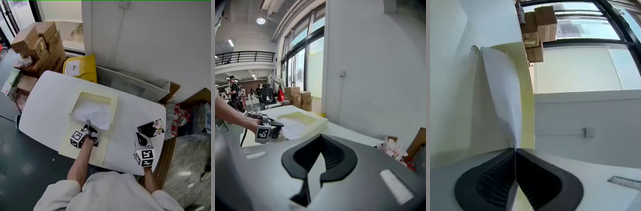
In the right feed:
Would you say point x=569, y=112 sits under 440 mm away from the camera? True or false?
false

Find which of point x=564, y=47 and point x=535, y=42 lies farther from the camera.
point x=564, y=47

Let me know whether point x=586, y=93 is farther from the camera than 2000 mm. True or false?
false

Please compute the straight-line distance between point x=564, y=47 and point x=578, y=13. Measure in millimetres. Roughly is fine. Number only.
1014

